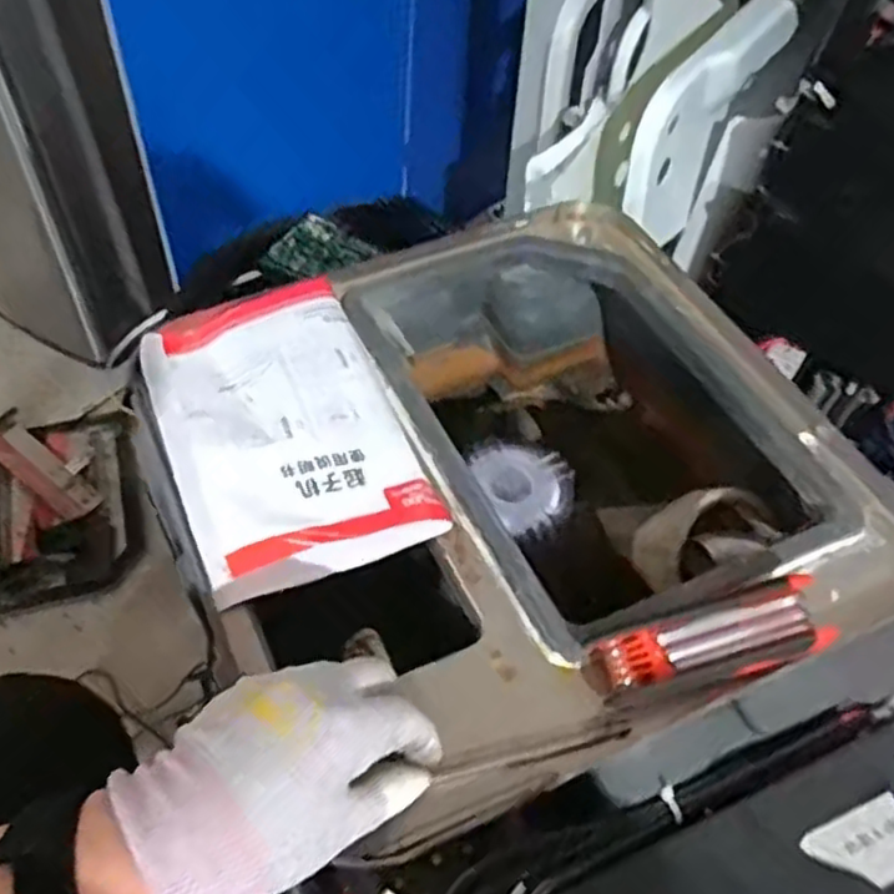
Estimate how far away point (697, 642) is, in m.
0.404
